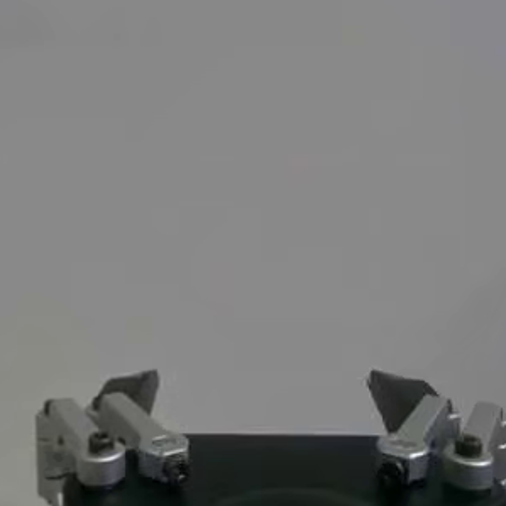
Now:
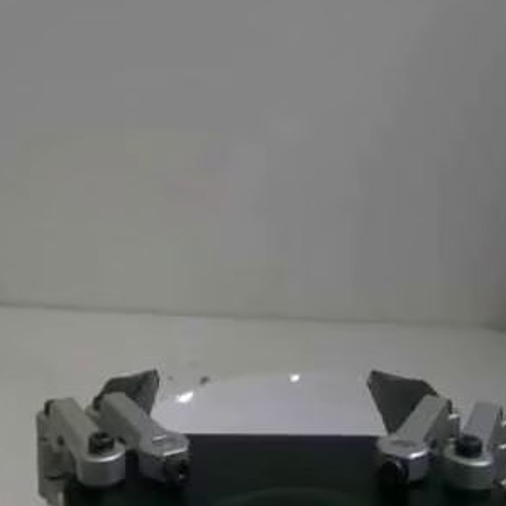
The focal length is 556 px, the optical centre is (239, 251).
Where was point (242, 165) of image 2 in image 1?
[284, 406]
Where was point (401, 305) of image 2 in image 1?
out of view
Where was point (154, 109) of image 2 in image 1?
[182, 322]
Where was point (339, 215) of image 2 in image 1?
hidden
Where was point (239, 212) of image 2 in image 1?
hidden
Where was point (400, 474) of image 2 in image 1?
on the gripper
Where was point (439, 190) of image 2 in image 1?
out of view
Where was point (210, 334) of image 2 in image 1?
out of view
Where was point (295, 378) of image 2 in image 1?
out of view
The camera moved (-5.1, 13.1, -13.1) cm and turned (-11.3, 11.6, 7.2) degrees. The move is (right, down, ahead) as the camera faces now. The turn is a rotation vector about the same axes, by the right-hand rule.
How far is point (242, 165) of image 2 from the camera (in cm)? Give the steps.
Match in image 1: (284, 406)
Lens distortion: small
With the camera's turn undone = (284, 406) rotated by (11.3, -11.6, -7.2) degrees = (183, 293)
Disparity in y = 293 - 165 = 128 px
Pixels from centre = 293 - 251 = 42 px
Depth = (focal length · move down - pixels from centre · move ahead) / disparity = (556 · 13.1 - 42 · (-13.1)) / 128 = (7283.6 - (-550.2)) / 128 = 7833.8 / 128 = 61.2 cm
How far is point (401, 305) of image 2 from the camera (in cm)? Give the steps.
Match in image 1: out of view, so can't triangulate
Estimated depth ≈ 65.2 cm
